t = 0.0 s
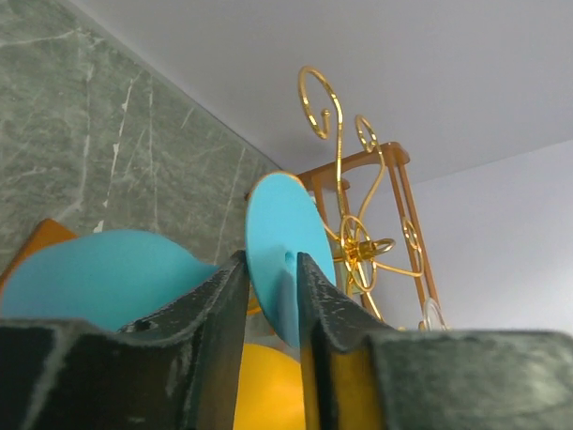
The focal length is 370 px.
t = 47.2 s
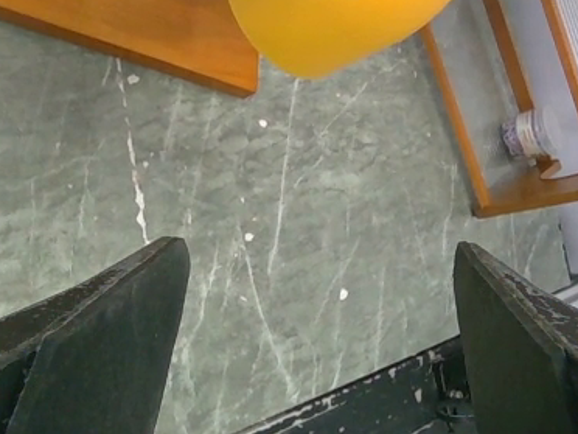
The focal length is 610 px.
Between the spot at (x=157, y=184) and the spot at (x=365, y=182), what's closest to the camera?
The spot at (x=157, y=184).
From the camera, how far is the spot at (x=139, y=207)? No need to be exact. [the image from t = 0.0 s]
20 inches.
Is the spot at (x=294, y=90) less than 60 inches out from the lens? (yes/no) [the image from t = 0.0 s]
Yes.
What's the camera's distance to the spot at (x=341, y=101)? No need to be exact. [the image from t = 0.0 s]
27 inches.
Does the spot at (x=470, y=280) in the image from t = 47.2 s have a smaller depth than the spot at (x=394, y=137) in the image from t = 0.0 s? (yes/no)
Yes.
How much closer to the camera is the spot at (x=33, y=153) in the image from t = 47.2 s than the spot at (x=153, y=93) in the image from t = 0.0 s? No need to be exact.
8 inches.
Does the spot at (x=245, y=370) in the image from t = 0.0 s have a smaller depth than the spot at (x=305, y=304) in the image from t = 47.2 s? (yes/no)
Yes.
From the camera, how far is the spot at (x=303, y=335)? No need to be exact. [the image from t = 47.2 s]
19 inches.
